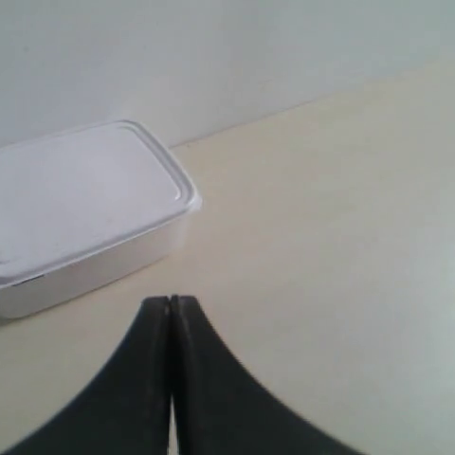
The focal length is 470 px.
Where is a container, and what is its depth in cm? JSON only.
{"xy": [67, 203], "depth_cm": 36.4}
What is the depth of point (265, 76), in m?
0.52
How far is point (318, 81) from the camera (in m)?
0.59
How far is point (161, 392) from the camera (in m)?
0.08
